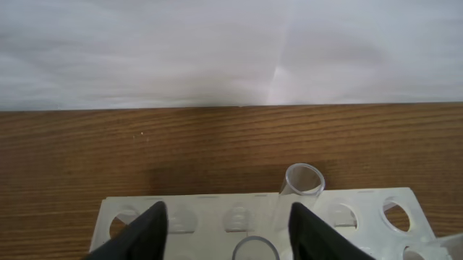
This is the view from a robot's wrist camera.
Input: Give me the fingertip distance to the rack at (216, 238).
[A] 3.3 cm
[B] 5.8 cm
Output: A
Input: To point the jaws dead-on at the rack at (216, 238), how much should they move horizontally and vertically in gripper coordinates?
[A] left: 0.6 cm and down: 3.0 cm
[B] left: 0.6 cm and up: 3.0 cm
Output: A
